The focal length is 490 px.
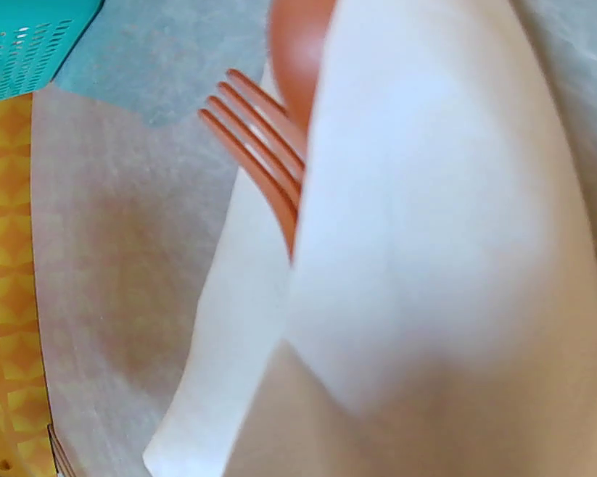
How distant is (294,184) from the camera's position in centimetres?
9.1

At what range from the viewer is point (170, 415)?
0.175m

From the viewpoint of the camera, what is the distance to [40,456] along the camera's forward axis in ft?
1.785

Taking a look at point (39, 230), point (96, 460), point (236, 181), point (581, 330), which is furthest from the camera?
point (39, 230)

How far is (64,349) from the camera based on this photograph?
1.173 feet

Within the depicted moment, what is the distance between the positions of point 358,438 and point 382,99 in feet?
0.181

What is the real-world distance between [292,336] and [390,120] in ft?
0.141

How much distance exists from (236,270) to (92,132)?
6.72 inches

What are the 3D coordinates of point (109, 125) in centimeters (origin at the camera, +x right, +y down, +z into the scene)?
(-9.1, -5.7, 22.3)

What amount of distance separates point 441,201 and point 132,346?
18.4 centimetres

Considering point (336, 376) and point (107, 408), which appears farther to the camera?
point (107, 408)

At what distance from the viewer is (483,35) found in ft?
0.200

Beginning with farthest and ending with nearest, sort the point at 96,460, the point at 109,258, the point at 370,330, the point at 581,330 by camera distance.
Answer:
the point at 96,460 → the point at 109,258 → the point at 370,330 → the point at 581,330

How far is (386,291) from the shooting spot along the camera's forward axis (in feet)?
0.242

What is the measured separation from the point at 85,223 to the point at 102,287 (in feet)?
0.150

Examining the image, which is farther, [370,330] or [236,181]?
[236,181]

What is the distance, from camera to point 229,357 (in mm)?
137

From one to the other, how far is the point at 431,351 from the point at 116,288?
0.192 metres

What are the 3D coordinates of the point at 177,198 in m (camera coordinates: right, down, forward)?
(-0.041, -0.014, 0.162)

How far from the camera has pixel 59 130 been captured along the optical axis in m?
0.330

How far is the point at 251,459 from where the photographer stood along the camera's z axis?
0.265 ft

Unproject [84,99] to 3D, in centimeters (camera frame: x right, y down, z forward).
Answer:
(-12.7, -8.7, 26.6)

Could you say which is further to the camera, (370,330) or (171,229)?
(171,229)
